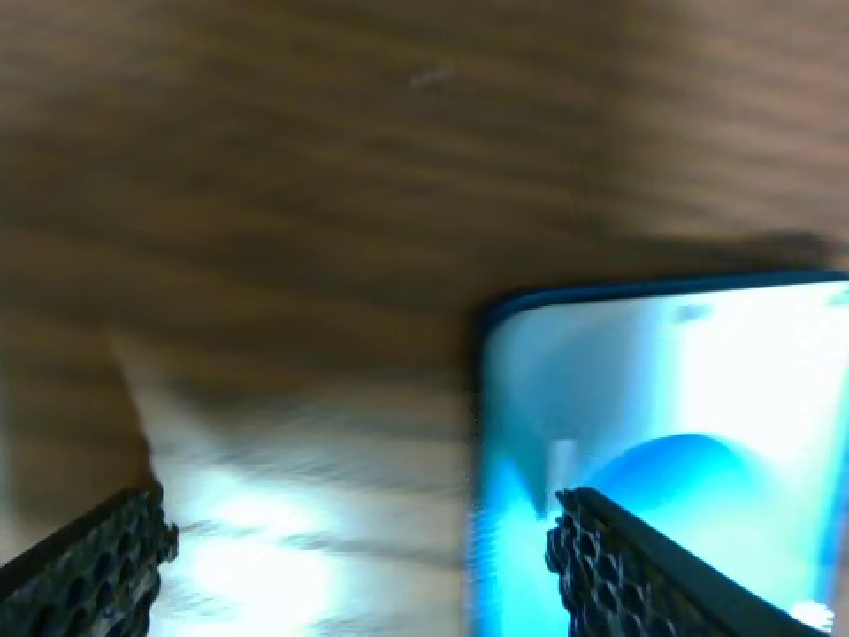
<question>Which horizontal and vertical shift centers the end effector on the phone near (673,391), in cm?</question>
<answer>6.0 centimeters right and 1.5 centimeters up</answer>
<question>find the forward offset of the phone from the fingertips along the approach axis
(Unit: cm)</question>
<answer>Approx. 1.7 centimeters</answer>
